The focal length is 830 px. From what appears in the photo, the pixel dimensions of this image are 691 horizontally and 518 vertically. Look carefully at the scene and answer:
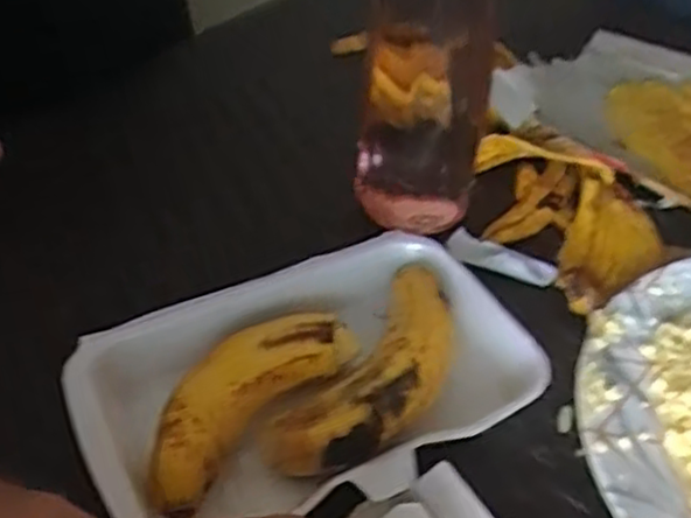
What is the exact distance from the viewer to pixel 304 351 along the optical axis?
13.59 inches

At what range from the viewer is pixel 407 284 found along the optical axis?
1.216ft

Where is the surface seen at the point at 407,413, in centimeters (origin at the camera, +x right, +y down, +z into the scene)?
(2.4, 6.0, 32.3)

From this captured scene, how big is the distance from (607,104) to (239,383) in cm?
31.1

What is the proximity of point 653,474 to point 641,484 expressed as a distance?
0.033 ft

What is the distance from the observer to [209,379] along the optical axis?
32.5 centimetres

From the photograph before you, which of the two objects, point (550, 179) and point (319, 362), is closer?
point (319, 362)

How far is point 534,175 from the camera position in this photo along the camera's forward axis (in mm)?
462

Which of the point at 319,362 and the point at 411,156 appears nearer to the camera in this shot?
the point at 319,362

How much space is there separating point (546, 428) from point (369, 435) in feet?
0.27

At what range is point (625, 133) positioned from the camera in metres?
0.49

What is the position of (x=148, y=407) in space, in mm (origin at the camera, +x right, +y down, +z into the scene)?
(-78, 59, 334)

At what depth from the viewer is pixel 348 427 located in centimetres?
31.4

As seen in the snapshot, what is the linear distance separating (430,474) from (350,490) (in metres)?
0.03

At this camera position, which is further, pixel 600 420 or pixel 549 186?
pixel 549 186

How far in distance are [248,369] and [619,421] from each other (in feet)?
0.49

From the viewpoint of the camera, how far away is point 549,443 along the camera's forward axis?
13.41 inches

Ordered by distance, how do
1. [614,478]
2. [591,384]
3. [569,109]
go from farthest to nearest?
[569,109] → [591,384] → [614,478]

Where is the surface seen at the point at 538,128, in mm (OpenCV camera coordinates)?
(107, -72, 455)

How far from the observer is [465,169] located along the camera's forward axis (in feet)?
1.42

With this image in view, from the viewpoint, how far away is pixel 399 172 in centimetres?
44.4

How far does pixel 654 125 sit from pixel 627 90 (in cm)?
4.5

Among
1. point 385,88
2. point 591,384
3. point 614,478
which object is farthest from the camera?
point 385,88
